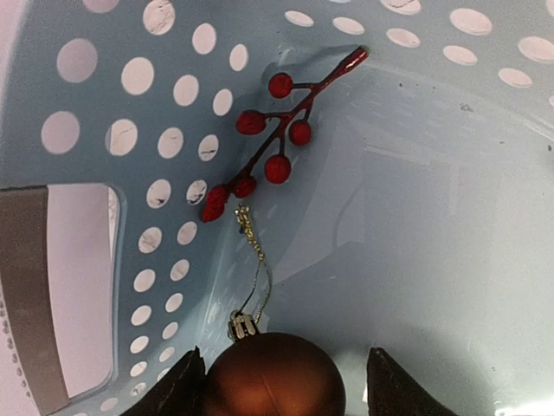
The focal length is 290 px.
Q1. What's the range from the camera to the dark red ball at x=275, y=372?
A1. 79 mm.

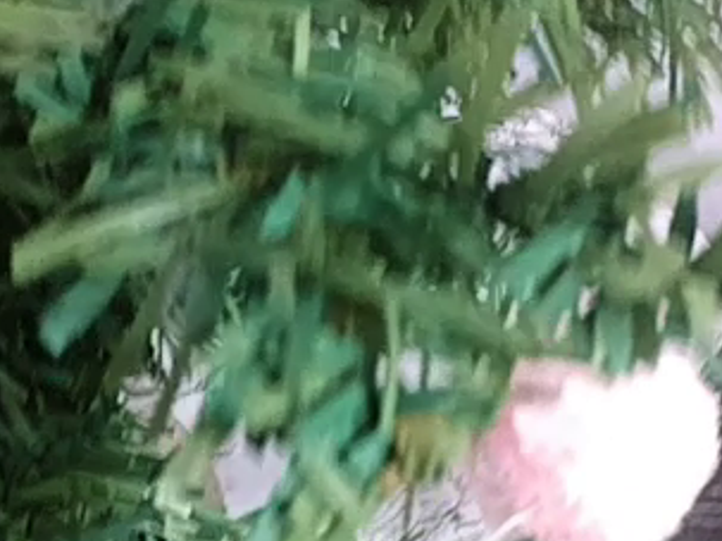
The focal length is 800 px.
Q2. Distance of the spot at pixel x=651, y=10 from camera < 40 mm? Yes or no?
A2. No.

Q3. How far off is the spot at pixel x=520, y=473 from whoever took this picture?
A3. 142 mm.

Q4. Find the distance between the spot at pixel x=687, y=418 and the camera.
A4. 150 mm.

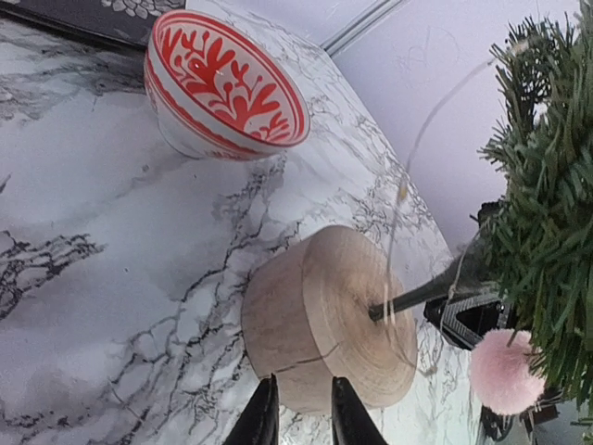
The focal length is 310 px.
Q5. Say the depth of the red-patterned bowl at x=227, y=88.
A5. 211 mm.

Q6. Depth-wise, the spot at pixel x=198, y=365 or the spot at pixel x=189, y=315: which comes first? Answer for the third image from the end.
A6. The spot at pixel x=198, y=365.

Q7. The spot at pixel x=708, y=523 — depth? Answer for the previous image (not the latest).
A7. 166 mm.

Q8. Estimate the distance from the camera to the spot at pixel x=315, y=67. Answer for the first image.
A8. 86 mm.

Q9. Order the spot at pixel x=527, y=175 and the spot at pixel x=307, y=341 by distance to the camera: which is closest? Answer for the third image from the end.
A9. The spot at pixel x=527, y=175.

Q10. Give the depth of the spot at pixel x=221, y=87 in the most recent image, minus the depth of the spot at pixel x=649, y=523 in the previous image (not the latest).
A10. 61 mm.

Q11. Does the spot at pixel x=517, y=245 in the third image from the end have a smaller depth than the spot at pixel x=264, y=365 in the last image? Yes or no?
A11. Yes.

